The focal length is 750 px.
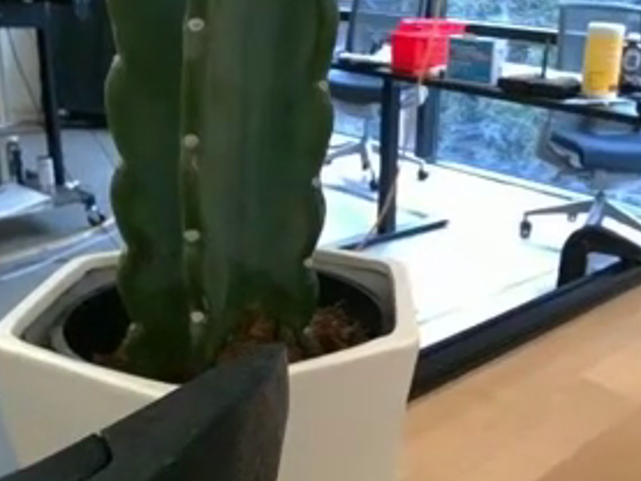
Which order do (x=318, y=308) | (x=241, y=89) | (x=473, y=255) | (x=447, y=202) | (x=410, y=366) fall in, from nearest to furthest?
(x=241, y=89) → (x=410, y=366) → (x=318, y=308) → (x=473, y=255) → (x=447, y=202)

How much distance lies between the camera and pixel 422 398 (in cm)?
44.4

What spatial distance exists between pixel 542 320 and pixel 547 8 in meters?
3.365

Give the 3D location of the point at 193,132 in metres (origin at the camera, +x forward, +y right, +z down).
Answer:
(0.214, -0.034, -0.029)

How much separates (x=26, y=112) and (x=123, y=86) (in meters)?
4.189

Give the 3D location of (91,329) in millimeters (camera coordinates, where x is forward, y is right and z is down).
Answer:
(268, -76, 31)

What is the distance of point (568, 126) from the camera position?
8.637 feet

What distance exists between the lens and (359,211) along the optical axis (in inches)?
128.74

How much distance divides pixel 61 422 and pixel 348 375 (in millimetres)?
83

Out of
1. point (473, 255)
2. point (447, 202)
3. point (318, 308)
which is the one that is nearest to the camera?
point (318, 308)

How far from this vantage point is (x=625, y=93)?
2.099 m

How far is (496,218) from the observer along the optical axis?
322.6 cm

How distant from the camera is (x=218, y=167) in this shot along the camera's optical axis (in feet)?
0.726

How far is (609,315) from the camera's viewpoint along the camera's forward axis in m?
0.558

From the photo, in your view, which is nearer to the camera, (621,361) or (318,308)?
(318,308)

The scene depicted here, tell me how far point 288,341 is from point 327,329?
1.7 centimetres

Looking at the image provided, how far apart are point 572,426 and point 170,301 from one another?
0.275 meters

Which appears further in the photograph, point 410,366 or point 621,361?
point 621,361

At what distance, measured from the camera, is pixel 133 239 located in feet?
0.788

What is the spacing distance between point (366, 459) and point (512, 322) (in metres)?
0.294

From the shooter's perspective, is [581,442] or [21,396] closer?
[21,396]

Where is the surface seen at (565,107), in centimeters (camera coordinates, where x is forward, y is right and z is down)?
(202.6, 68.9, -37.2)

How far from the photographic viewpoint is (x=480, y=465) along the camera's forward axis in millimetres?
382
